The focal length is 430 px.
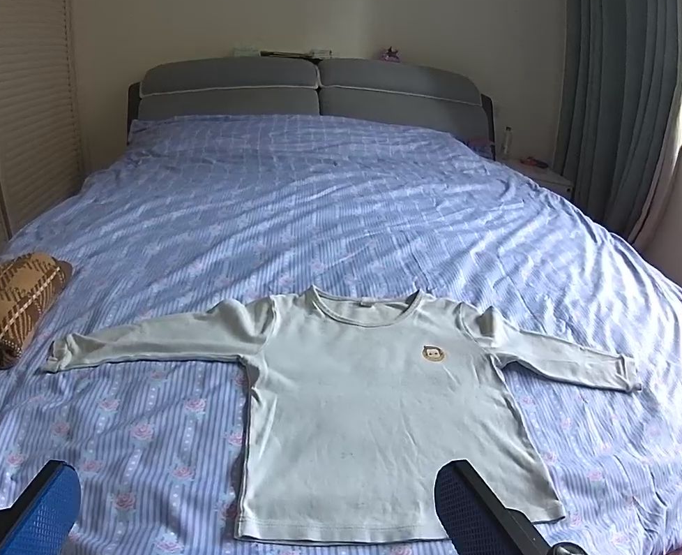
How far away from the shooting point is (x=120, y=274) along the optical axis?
25.82 inches

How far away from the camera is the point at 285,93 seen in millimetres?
1972

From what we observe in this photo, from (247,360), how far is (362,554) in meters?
0.264

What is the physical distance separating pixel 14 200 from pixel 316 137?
1340 millimetres

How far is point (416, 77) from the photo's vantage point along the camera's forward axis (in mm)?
2074

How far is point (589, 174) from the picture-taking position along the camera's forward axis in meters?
2.105

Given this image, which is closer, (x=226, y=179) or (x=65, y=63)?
(x=226, y=179)

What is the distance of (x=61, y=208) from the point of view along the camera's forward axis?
0.970 m

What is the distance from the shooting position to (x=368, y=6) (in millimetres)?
2074

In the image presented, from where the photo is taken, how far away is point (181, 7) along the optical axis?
1.921 metres

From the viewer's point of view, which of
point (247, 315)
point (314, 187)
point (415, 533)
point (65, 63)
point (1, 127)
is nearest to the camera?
point (415, 533)

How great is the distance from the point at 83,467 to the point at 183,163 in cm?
122.0

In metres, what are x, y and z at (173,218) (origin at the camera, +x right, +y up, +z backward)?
(-0.357, 0.135, -0.873)

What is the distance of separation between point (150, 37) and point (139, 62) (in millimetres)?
162

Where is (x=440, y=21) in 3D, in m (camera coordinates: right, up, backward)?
(0.641, 1.490, -2.136)

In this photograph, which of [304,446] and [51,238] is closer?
[304,446]

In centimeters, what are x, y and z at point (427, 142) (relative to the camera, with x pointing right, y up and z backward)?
(38.1, 57.9, -175.1)

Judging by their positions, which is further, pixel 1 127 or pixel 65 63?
pixel 65 63

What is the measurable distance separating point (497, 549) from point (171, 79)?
228.9cm

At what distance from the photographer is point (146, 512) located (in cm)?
31.4

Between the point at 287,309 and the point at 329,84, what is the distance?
1.758m

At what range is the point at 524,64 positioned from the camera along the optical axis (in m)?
2.267

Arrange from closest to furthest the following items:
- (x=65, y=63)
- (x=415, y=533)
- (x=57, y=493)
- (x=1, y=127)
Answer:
(x=57, y=493), (x=415, y=533), (x=1, y=127), (x=65, y=63)
